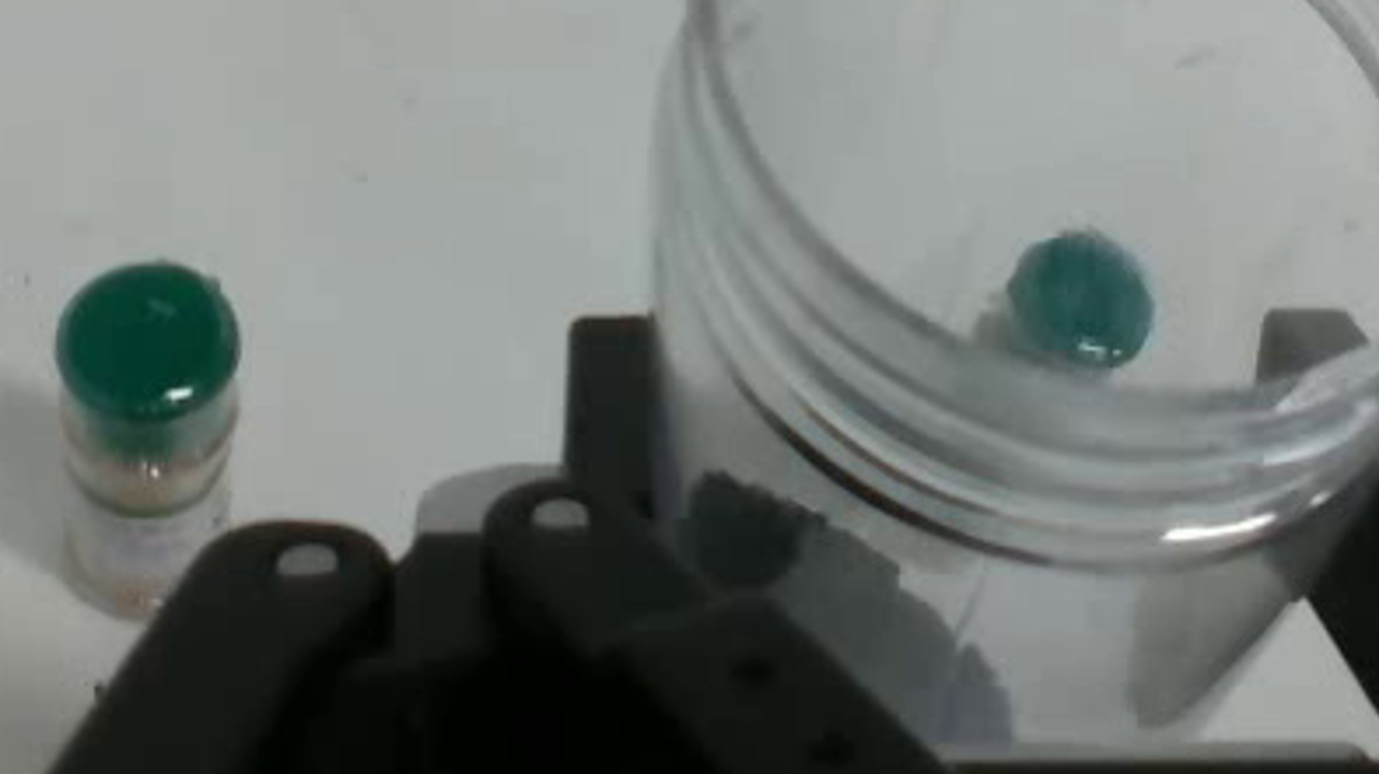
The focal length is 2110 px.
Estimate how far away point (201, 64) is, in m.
0.594
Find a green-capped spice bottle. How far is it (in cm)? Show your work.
Location: (148, 337)
Edge pixels: (68, 439), (229, 439)
Size in pixels = 229 - 68 = 161 px
True size ≈ 3.3 cm
Distance from the camera = focal length × true size / size in pixels = 2110 × 3.3 / 161 = 43.2 cm
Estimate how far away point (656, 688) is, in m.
0.116
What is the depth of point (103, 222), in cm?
56.2
